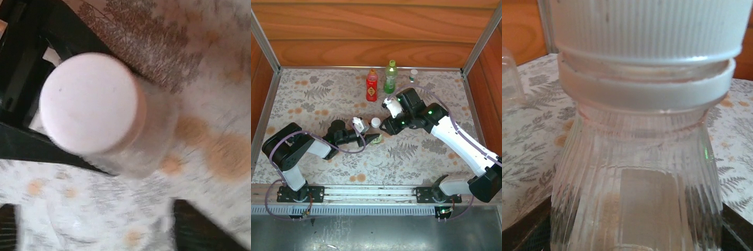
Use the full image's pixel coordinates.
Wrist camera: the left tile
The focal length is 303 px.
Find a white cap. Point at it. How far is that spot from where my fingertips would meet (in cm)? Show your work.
Where the fingertips would meet: at (94, 216), depth ≈ 9.6 cm
White cap: at (89, 103), depth ≈ 11.3 cm
Forward = object depth − fingertip depth = 11.3 − 9.6 = 1.7 cm
Right of the fingertips ≈ -0.1 cm
Down from the fingertips ≈ -3.6 cm
Straight-line distance = √(forward² + right² + down²) = √(1.7² + (-0.1)² + (-3.6)²) = 4.0 cm
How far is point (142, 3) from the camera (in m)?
0.327
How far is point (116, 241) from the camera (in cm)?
29.8
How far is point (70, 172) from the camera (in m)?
0.321
